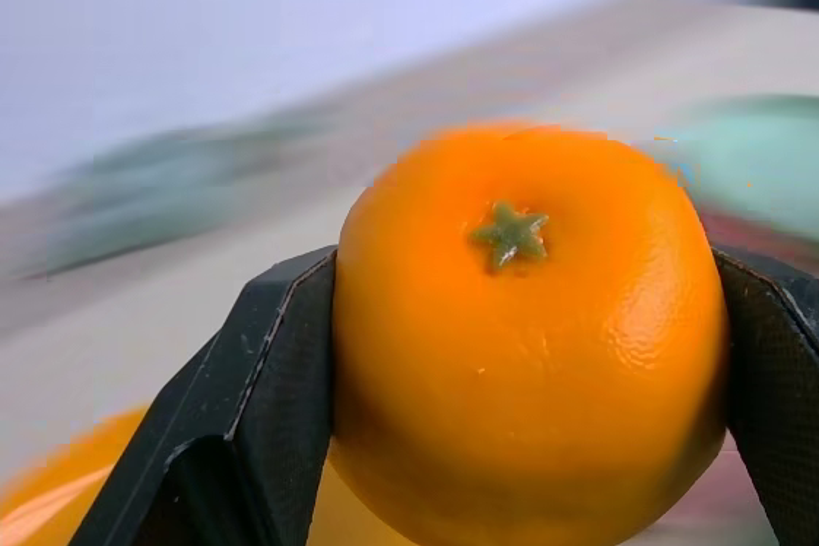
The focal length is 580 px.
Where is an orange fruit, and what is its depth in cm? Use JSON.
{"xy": [526, 343], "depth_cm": 7.2}
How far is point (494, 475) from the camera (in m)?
0.070
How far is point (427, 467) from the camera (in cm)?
7.3
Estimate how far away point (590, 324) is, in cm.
7.2
